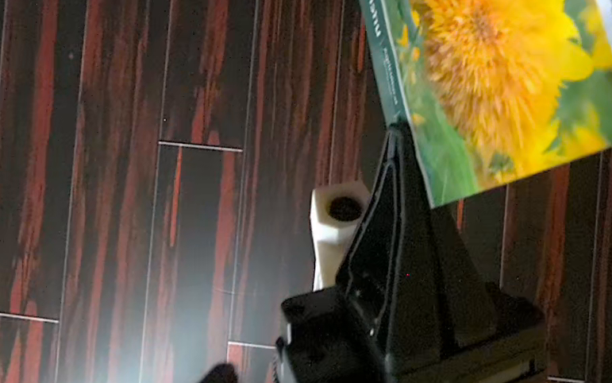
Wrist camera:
From the camera, how far is the surface at <498, 13>? A rough figure will do. Answer: Roughly 5 inches
quick q: the surface at <463, 295> farther from cam than the surface at <182, 141>? Answer: No
Who's farther from the camera here, the surface at <68, 331> or the surface at <441, 225>? Answer: The surface at <68, 331>
how far between the surface at <336, 218> and the surface at <68, 331>
A rough figure will do. Answer: Roughly 26 inches
Tell me whether the surface at <336, 218> is closer to the camera than the surface at <237, 176>. Answer: Yes
